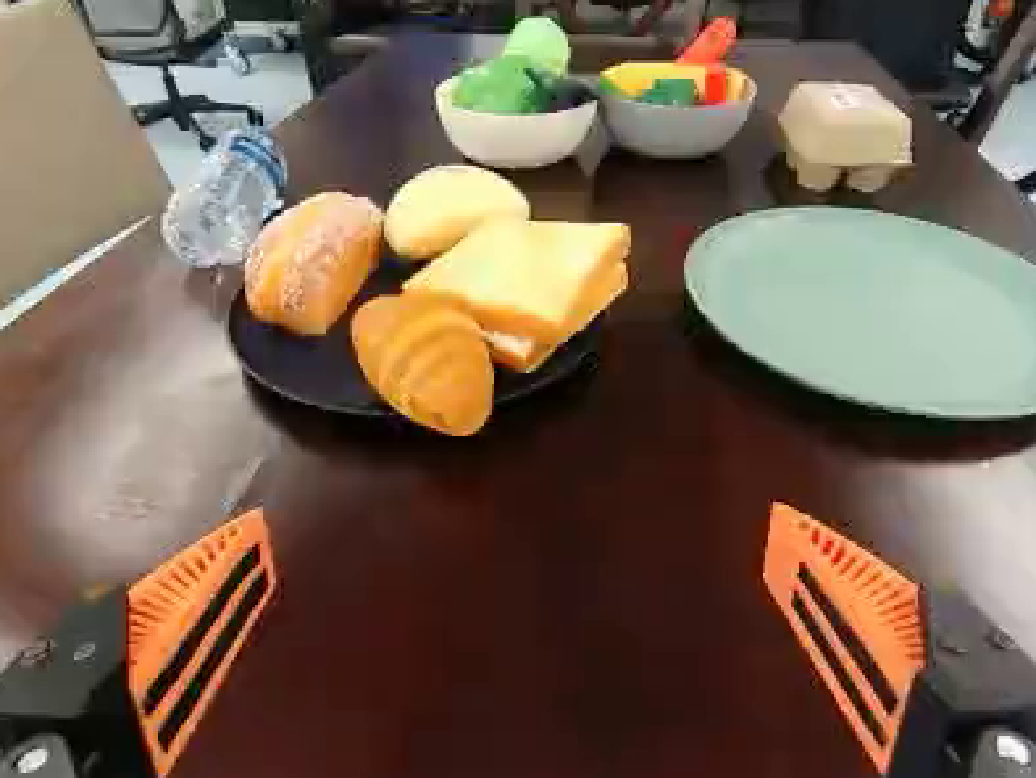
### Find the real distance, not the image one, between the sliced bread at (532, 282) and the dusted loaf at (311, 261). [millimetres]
roughly 139 millimetres

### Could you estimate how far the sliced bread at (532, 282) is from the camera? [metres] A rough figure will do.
Around 0.38 metres.

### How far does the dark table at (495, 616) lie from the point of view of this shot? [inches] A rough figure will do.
It's roughly 10 inches from the lens.

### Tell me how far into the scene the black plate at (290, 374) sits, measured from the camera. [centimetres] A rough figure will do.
About 37 centimetres from the camera.

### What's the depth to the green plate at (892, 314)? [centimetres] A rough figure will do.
Looks like 41 centimetres.

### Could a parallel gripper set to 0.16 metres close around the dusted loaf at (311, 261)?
Yes

